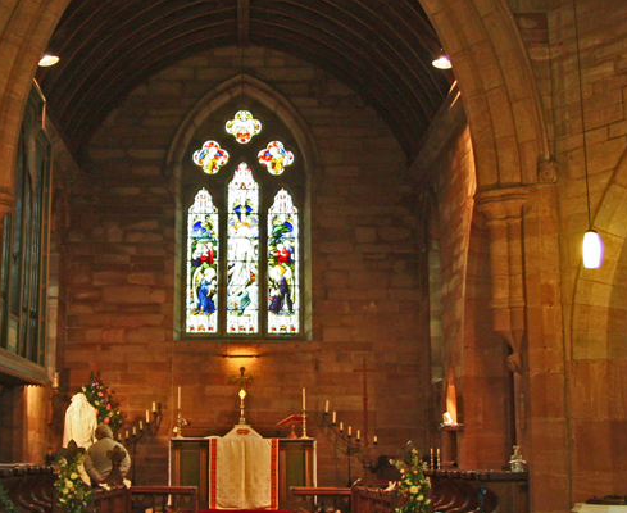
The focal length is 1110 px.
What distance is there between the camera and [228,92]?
52.8 ft

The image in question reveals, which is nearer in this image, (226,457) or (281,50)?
(226,457)

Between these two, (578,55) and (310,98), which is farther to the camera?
(310,98)

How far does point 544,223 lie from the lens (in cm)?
872

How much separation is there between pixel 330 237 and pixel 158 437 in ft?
12.0

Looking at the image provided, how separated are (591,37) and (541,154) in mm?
993

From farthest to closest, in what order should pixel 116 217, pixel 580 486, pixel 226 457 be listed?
pixel 116 217, pixel 226 457, pixel 580 486

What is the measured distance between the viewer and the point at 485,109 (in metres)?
9.02

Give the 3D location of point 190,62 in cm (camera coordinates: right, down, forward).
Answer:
(-179, -283, 1602)

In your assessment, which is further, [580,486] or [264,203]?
[264,203]

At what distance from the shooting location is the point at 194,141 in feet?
53.0

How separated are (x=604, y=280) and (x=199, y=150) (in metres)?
8.78

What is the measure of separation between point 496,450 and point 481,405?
521 mm

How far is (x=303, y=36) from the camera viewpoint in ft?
50.1

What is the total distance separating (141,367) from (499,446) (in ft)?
19.6

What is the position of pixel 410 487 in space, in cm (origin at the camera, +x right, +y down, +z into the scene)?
(71, 169, 819)

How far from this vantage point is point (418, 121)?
1432 centimetres

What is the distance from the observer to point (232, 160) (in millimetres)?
16207

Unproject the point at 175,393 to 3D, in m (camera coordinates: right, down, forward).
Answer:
(-1.89, 1.86, 15.13)

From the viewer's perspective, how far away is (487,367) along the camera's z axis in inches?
446

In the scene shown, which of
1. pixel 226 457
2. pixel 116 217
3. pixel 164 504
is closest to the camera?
pixel 164 504

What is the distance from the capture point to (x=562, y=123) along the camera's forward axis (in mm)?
8887

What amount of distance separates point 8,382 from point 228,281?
4802 millimetres
